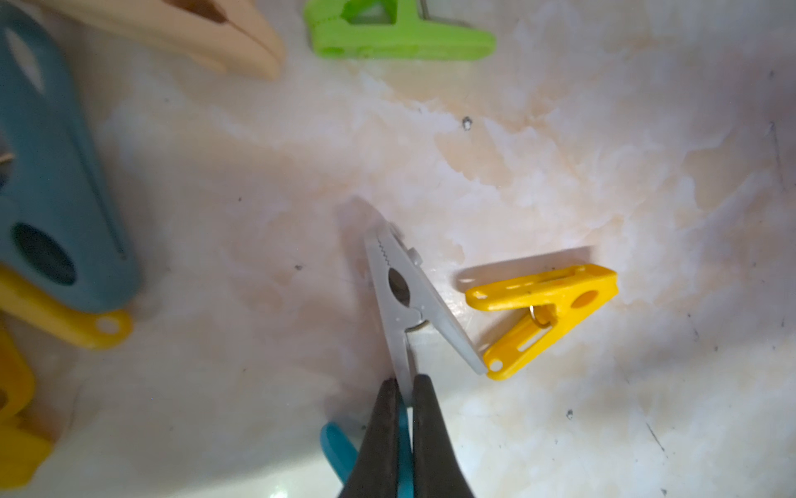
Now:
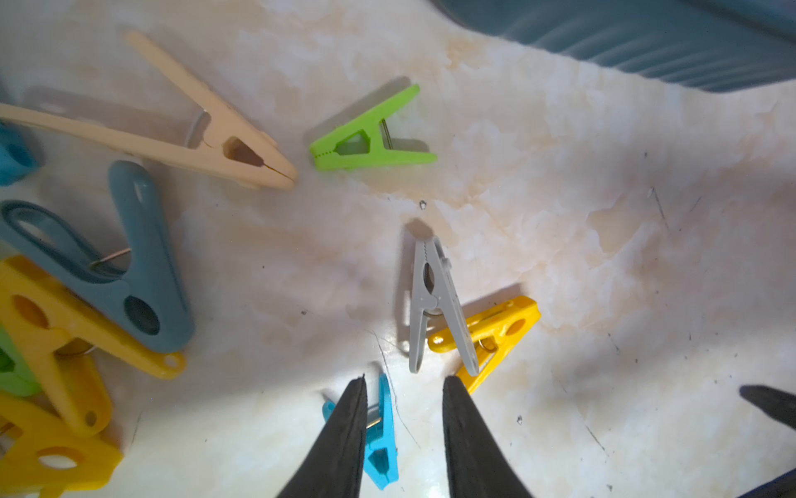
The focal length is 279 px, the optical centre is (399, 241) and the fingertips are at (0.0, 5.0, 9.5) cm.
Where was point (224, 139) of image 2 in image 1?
out of view
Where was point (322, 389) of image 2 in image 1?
[326, 370]
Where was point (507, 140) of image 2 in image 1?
[590, 34]
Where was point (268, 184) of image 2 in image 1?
[237, 57]
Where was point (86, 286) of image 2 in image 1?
out of view
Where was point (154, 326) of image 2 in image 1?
[70, 273]
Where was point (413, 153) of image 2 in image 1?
[461, 30]
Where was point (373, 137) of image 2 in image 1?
[402, 2]
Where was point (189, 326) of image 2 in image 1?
[133, 278]
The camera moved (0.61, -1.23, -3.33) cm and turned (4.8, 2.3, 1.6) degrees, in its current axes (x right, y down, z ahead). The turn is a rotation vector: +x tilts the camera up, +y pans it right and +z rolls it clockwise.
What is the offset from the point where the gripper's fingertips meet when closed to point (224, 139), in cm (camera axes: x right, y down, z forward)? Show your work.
In image 1: out of view, so can't triangulate
Depth ≈ 8.7 cm
Right of the camera ≈ -5.5 cm
Down from the camera ≈ -3.0 cm
From the fingertips = (right, down, depth) - fingertips = (-5.5, -3.0, 8.7) - (0.0, 5.0, 9.5) = (-5.5, -8.0, -0.8) cm
Would the fingertips close on that exact spot? no
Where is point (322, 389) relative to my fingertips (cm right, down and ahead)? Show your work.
In image 1: (326, 370)
Lens distortion: small, but non-square pixels can throw off triangulation
Depth ≈ 11.8 cm
Right of the camera ≈ -3.2 cm
Down from the camera ≈ 5.9 cm
From the fingertips = (right, down, depth) - fingertips = (-3.2, 5.9, 11.8) - (0.0, 5.0, 9.5) = (-3.2, 0.9, 2.3) cm
Would the fingertips close on that exact spot? no
